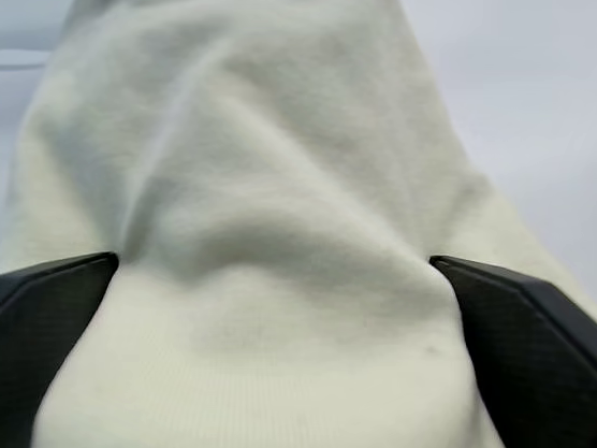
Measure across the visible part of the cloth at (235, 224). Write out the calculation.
Physical span ~ 15.2 cm
Opposite edges: (6, 224), (522, 224)
Span in pixels = 522 - 6 = 516 px
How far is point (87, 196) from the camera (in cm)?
9.5
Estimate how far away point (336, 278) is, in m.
0.071
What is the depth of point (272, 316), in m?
0.068
